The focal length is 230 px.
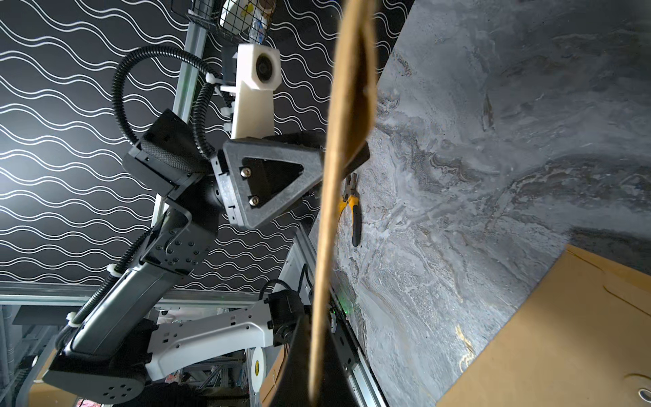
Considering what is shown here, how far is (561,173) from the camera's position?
241 millimetres

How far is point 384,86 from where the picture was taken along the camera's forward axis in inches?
20.70

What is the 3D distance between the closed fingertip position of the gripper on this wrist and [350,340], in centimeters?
41.2

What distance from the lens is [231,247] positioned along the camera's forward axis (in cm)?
69.1

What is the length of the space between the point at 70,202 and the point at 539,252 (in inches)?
32.00

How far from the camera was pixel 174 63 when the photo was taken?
452mm

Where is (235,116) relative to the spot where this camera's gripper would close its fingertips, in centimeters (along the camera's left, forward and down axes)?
(6.2, 7.9, -10.9)

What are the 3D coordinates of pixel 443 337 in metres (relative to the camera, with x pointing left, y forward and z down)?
(-0.173, 0.307, 0.175)

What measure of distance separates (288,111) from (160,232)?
41.2 centimetres

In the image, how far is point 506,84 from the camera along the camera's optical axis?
0.997 ft

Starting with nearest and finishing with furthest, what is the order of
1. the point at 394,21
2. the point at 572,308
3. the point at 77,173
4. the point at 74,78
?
the point at 572,308 → the point at 74,78 → the point at 77,173 → the point at 394,21

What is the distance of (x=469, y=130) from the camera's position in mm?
335

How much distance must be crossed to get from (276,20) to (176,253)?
1.571 feet

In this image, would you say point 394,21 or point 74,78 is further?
point 394,21

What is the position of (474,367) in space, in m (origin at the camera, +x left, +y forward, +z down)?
(-0.189, 0.269, 0.186)

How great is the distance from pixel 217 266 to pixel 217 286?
0.075 meters

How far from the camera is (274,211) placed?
17.2 cm

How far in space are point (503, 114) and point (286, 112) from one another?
433 millimetres

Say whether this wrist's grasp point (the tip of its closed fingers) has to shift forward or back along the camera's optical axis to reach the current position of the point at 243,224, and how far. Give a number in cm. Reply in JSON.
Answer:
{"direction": "forward", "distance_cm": 8.3}

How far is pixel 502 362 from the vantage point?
0.249 metres

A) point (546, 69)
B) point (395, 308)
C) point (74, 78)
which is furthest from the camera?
point (74, 78)

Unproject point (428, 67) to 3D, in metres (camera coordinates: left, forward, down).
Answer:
(-0.213, 0.425, -0.230)

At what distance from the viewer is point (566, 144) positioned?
0.242m

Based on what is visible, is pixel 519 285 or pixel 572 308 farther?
pixel 519 285

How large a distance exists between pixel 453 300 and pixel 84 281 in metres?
0.821

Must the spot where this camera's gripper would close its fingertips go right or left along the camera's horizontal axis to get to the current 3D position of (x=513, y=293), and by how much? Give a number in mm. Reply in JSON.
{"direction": "right", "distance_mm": 221}

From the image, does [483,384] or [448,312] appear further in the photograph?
[448,312]
